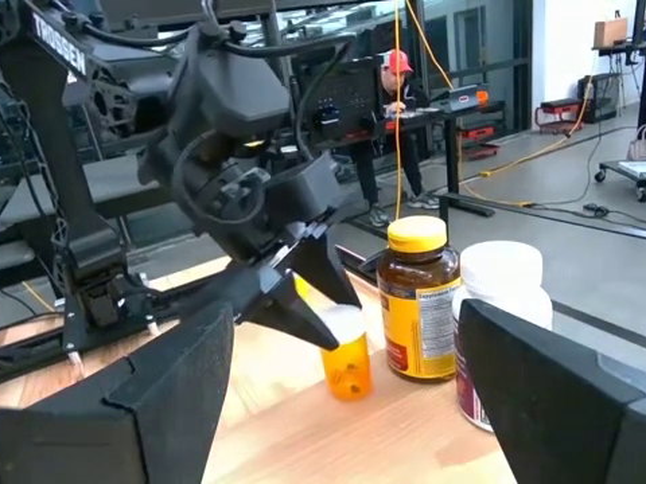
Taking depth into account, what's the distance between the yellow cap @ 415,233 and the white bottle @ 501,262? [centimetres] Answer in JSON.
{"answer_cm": 7.7}

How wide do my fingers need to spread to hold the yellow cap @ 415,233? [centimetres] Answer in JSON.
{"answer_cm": 4.5}

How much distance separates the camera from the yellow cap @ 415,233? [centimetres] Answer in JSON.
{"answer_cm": 34.7}

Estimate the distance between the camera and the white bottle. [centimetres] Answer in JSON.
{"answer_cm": 28.6}

